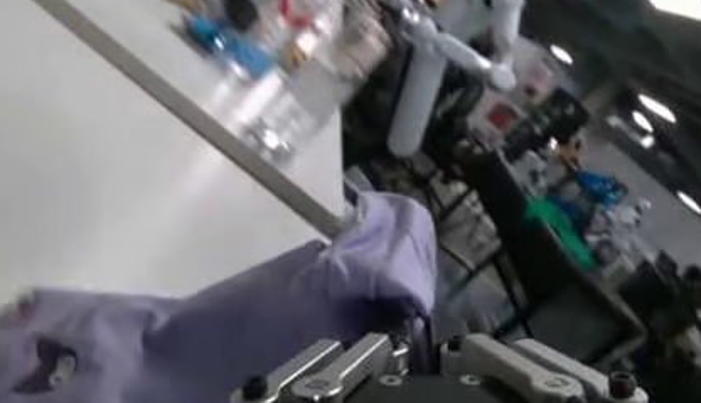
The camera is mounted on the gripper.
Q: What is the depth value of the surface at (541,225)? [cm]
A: About 253.1 centimetres from the camera.
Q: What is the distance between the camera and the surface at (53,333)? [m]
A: Its depth is about 0.291 metres.
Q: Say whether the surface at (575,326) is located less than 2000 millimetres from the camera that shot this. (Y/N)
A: N
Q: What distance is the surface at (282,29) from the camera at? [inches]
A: It's about 30.4 inches away.
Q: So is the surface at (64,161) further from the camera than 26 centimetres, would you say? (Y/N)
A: Y
